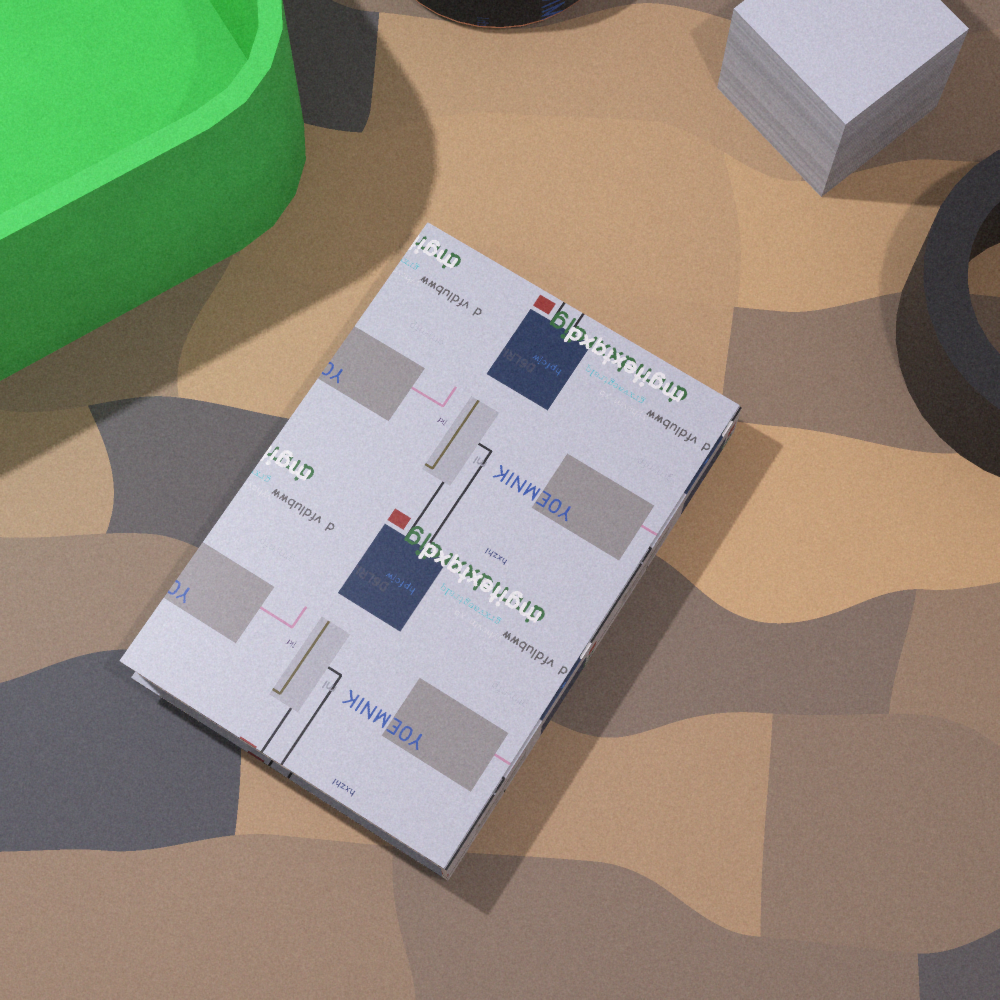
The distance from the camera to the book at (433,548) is 67 centimetres.
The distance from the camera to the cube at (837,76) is 69 centimetres.
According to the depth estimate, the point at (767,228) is 73 centimetres from the camera.
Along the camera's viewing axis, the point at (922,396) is 70 centimetres out.
